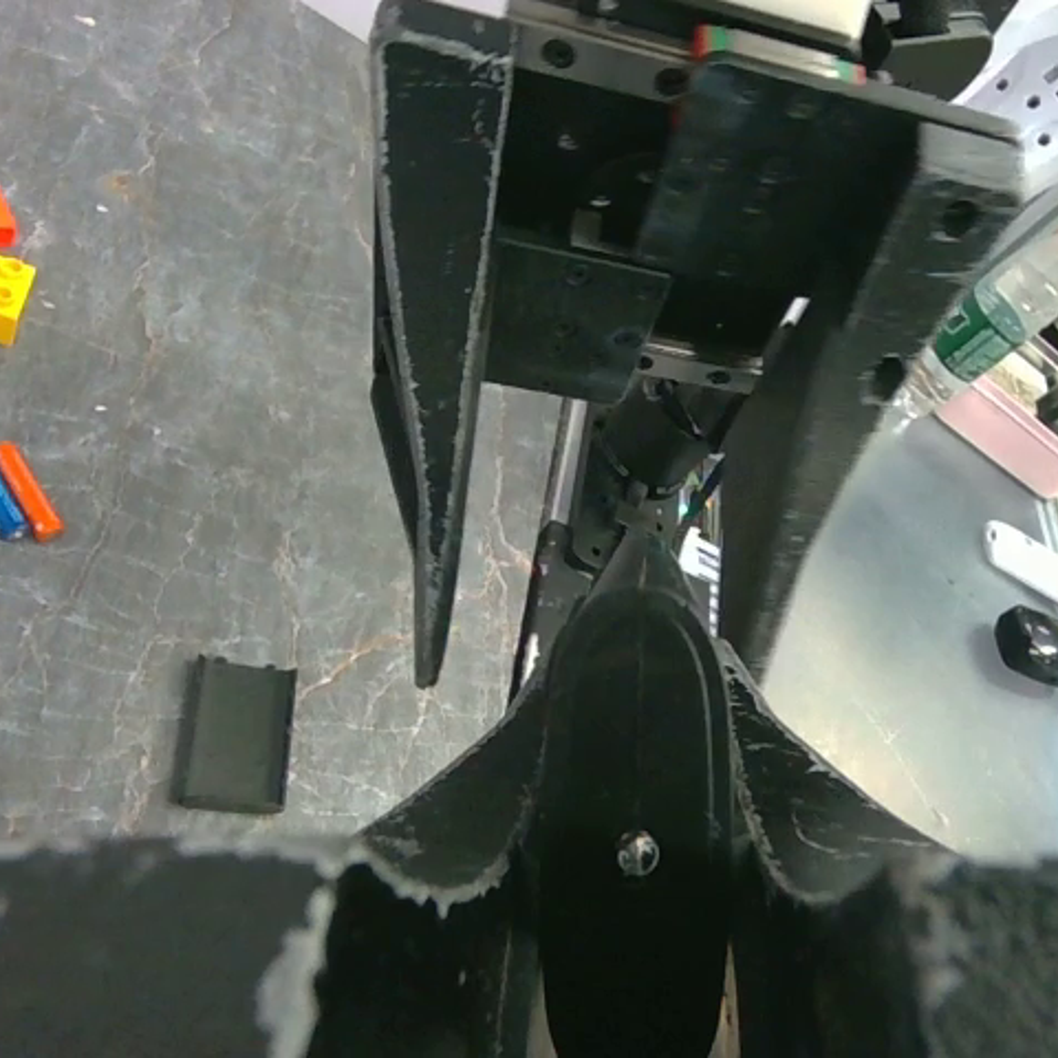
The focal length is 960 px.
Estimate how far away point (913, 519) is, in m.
0.79
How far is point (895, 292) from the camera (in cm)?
17.5
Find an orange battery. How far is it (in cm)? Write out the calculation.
Location: (3, 452)
Endpoints: (2, 443), (52, 539)
Apparent size = sqrt((52 - 2)^2 + (539 - 443)^2) = 108 px
True size: about 4.5 cm
Depth = focal length * true size / apparent size = 960 * 4.5 / 108 = 40.0 cm
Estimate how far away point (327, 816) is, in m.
0.39
